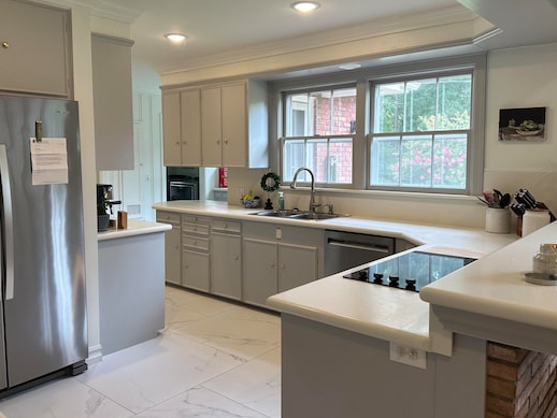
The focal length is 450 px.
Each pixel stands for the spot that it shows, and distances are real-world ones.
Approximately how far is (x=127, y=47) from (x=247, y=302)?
2400 millimetres

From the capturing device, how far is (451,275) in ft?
4.46

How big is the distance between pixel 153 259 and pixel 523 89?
2895 millimetres

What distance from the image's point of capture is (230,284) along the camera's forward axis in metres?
4.33

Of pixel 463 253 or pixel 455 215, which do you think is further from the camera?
pixel 455 215

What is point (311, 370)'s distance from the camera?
5.50ft

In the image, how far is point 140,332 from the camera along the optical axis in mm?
3425

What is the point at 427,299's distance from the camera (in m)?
1.24

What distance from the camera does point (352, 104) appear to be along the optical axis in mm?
4185

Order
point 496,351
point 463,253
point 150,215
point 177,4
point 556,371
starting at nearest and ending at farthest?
point 496,351, point 556,371, point 463,253, point 177,4, point 150,215

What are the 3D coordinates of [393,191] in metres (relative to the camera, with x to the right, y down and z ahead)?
(0.97, -0.15, 3.86)

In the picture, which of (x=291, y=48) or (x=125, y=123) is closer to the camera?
(x=125, y=123)

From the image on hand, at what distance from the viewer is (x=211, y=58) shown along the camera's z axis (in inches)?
183

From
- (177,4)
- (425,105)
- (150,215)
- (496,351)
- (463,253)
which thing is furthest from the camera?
(150,215)

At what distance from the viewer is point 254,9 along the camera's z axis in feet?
10.3

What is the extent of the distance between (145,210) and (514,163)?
5.02 metres

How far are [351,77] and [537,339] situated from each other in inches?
128

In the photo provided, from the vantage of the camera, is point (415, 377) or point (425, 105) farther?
point (425, 105)

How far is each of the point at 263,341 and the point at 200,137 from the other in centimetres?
237

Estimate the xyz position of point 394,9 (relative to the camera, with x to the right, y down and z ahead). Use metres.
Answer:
(0.81, -1.40, 3.13)

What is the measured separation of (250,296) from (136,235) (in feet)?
4.33

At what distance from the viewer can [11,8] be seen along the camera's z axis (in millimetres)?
2542

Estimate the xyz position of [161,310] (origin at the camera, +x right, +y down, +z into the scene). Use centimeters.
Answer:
(-91, 79, 357)
